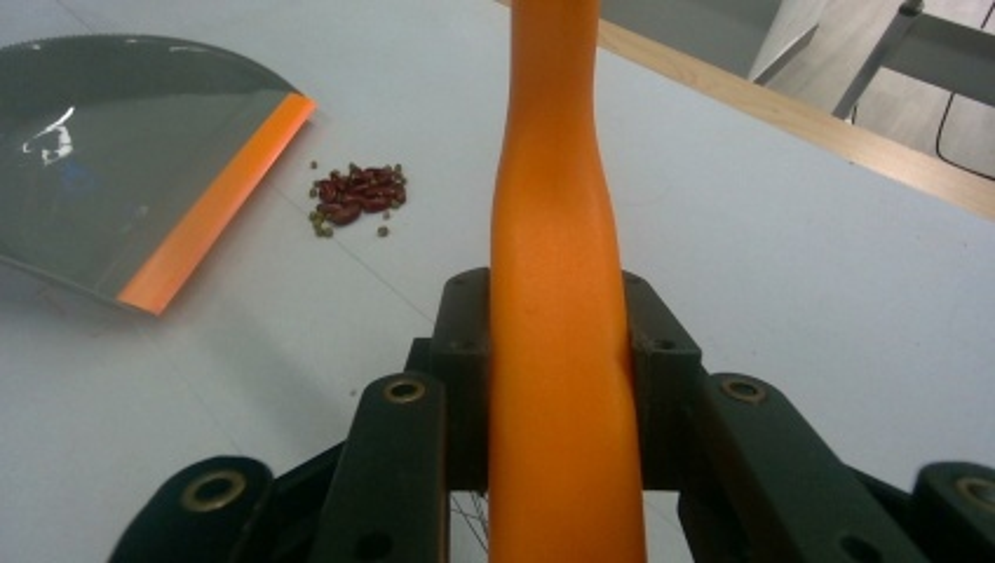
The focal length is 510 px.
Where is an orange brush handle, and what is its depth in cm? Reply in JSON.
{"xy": [564, 442], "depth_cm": 7.3}
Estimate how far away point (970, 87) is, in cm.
118.3
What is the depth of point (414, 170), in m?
0.308
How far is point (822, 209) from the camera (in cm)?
31.9
